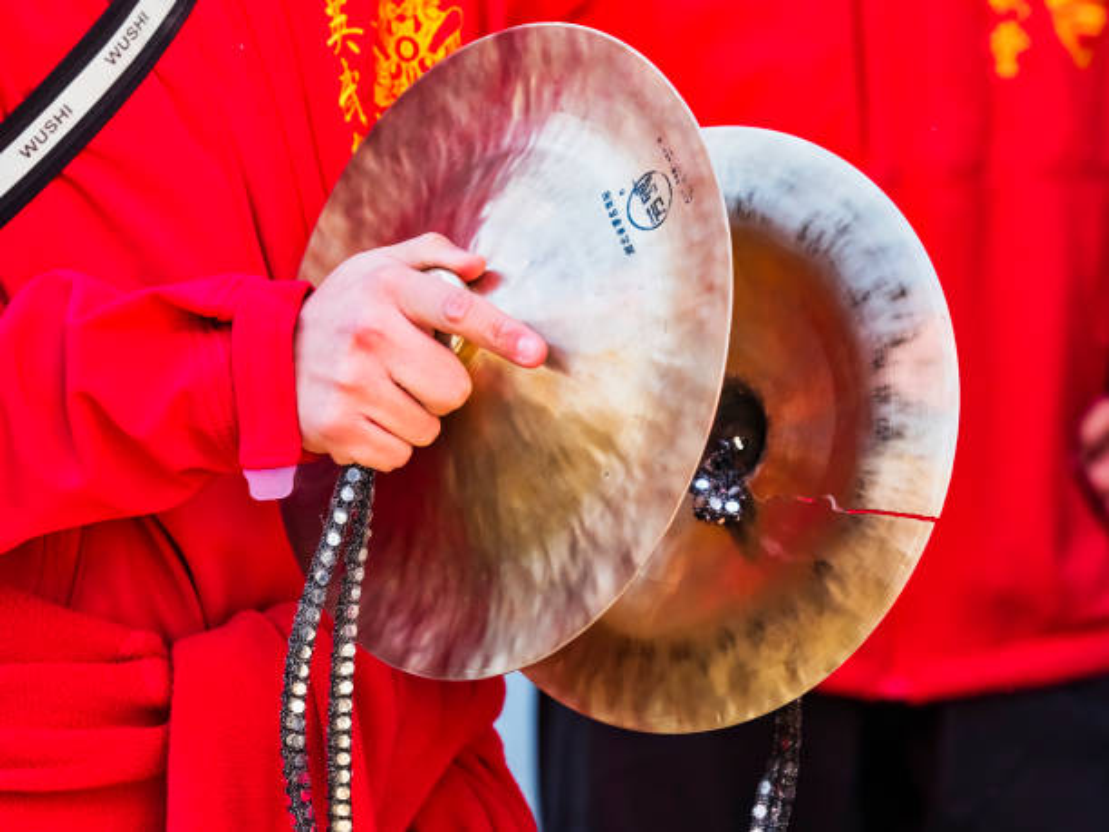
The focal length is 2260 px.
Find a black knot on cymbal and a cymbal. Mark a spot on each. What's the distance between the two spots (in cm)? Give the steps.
Black knot on cymbal: pixel (731, 457), depth ≈ 108.5 cm
Cymbal: pixel (602, 312), depth ≈ 96.3 cm
Offset across the image ≈ 9.1 cm
Depth offset = 108.5 - 96.3 = 12.2 cm
Total distance = sqrt(offset across the image^2 + depth offset^2) = sqrt(9.1^2 + 12.2^2) = 15.2 cm
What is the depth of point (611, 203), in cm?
96.9
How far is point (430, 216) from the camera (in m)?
1.06
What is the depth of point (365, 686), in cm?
113.4
